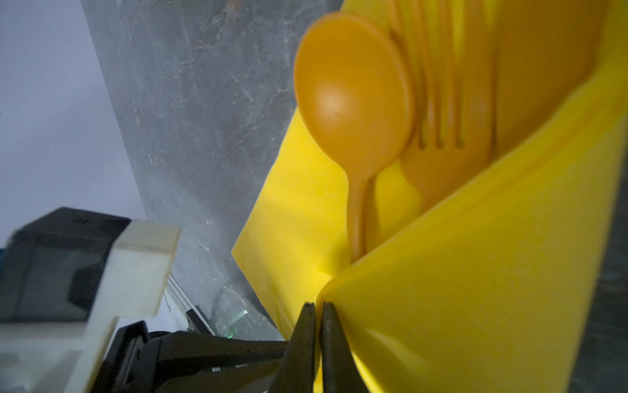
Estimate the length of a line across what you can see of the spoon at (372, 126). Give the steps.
Actual size ≈ 3.4 cm
Edge pixels: (318, 145), (413, 113)
Size in pixels = √((413 − 318)² + (145 − 113)²) = 100 px
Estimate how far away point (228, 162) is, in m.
0.154
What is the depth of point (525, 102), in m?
0.049
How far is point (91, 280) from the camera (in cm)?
7.6
